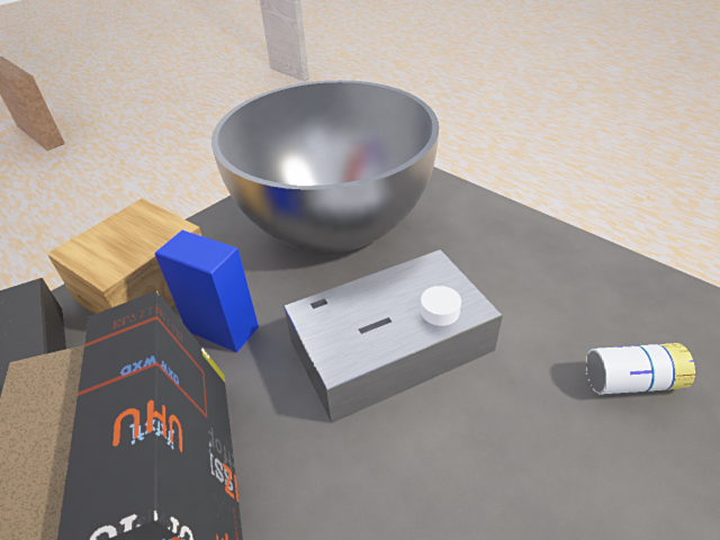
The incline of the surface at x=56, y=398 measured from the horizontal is 0°.
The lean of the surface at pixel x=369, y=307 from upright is 90°.
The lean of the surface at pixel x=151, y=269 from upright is 0°.
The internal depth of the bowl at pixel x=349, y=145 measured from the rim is 8.2 cm.
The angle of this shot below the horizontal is 43°.
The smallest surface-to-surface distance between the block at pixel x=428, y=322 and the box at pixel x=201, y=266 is 2.6 cm.
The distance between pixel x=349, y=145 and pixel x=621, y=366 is 29.1 cm.
